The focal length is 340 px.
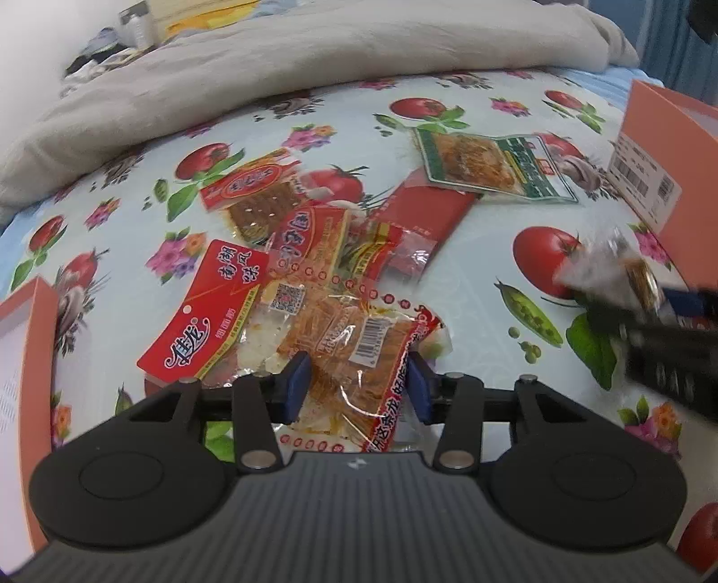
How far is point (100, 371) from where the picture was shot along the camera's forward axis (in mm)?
179

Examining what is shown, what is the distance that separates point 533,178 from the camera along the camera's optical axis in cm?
26.7

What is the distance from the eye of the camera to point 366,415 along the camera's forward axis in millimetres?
138

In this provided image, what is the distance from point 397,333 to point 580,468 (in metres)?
0.11

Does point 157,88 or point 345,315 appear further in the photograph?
point 157,88

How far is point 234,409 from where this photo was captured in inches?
3.11

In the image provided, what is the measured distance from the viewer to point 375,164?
0.29 metres

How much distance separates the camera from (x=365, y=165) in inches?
11.36

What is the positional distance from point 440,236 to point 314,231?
85 mm

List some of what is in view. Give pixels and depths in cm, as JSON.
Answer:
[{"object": "grey blanket", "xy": [314, 58], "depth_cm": 37.4}, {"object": "flowered cloth", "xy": [471, 278], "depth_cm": 20.8}]

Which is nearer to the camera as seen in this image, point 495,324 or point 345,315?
point 345,315

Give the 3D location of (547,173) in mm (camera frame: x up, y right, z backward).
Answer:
(103, 180, -272)

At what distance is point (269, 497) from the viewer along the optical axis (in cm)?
4.9

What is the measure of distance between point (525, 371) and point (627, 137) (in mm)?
253

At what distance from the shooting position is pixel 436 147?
0.873ft

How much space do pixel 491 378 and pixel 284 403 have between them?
117 millimetres

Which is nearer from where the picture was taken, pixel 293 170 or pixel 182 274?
pixel 182 274

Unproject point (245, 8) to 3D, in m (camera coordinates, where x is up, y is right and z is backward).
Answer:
(1.200, -0.496, -1.040)
